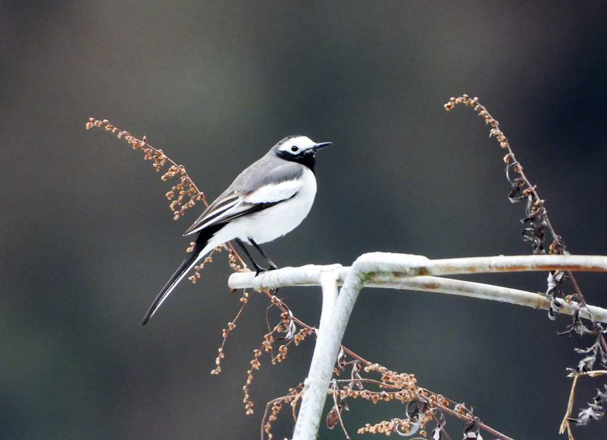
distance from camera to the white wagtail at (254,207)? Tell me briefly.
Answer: Looks like 27.3in.
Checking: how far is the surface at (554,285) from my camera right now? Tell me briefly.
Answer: 17.9in, roughly.
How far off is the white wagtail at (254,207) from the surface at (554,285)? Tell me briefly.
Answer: I get 11.0in.
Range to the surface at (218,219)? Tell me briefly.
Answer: It's 26.2in away.
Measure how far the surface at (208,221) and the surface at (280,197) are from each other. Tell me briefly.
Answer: 2.3in or so.
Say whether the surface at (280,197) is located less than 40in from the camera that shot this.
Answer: Yes
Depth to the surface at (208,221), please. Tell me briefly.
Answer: Estimated at 26.2in.
